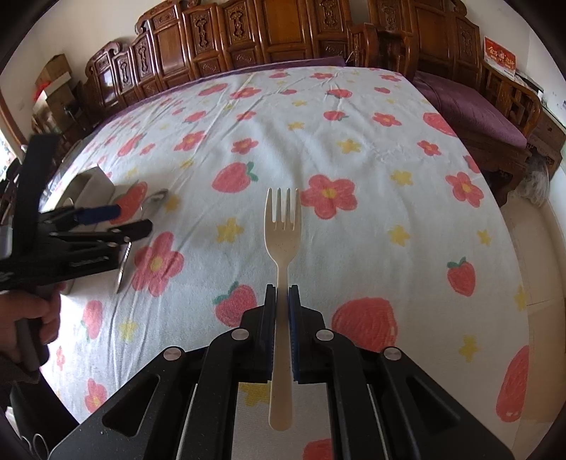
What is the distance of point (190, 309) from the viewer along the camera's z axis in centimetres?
16.1

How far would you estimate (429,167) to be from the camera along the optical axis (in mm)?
204

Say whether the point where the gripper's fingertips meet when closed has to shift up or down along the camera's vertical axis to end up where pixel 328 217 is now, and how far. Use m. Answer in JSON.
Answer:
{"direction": "up", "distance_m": 0.055}

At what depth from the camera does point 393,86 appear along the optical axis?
33.8 centimetres

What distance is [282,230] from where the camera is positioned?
0.496 feet

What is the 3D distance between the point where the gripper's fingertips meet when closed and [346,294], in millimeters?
51

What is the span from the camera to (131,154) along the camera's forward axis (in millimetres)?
338

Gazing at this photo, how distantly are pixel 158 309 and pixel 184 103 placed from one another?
1.627ft

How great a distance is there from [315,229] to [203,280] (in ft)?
0.340

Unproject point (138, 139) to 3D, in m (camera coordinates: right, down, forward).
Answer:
(-0.319, -0.221, 0.370)

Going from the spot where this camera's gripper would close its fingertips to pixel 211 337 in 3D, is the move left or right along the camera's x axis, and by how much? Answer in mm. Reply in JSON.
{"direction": "left", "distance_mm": 55}

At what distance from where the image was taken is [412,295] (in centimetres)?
14.0

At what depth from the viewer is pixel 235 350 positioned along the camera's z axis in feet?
0.235

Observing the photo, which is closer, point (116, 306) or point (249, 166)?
point (116, 306)

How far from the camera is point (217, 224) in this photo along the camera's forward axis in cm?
20.2

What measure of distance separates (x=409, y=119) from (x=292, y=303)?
334 mm

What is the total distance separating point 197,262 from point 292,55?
118.4 cm

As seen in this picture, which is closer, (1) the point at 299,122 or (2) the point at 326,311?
(2) the point at 326,311

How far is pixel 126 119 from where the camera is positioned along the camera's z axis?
0.522m

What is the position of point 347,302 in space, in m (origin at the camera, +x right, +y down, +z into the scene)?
(0.047, 0.046, 0.147)

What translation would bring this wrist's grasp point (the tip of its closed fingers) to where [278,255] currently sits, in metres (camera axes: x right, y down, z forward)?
(-0.003, -0.026, 0.010)

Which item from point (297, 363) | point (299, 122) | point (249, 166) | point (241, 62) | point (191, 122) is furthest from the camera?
point (241, 62)

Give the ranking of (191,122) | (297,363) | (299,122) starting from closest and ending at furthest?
(297,363) < (299,122) < (191,122)

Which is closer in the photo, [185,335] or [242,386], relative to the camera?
[242,386]

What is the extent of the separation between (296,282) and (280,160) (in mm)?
144

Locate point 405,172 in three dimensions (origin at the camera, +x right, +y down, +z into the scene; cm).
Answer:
(13.5, -7.2, 20.3)

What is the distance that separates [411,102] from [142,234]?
469 mm
